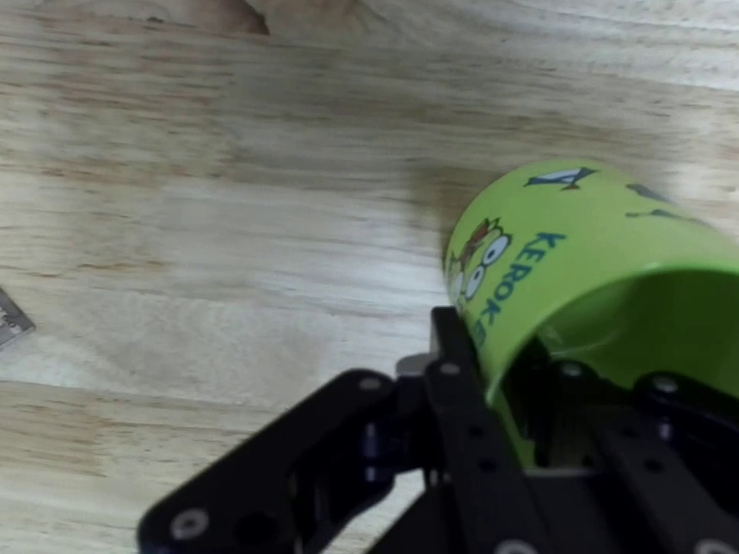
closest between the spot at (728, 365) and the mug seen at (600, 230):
The mug seen at (600, 230)
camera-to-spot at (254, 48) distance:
19.1 centimetres
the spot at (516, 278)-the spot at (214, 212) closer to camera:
The spot at (516, 278)
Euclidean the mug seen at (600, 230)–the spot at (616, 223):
0.5 centimetres
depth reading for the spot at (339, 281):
22.6 centimetres
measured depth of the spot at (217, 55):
19.3 centimetres
